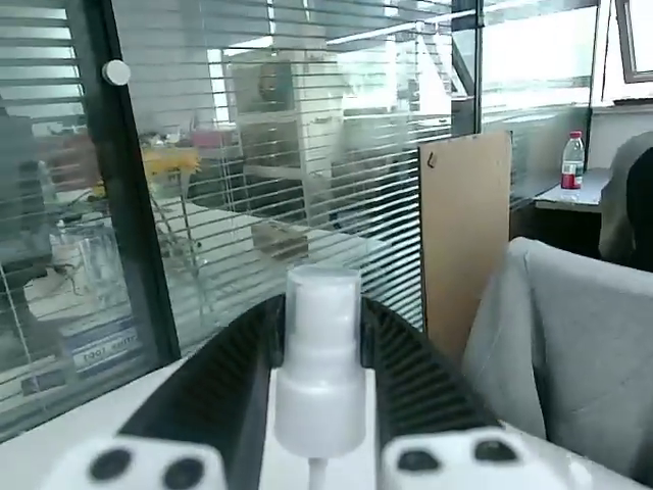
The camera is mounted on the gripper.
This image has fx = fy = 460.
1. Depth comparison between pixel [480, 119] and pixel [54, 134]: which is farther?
Pixel [480, 119]
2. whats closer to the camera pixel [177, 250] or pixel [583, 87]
Pixel [177, 250]
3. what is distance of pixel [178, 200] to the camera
69.6cm
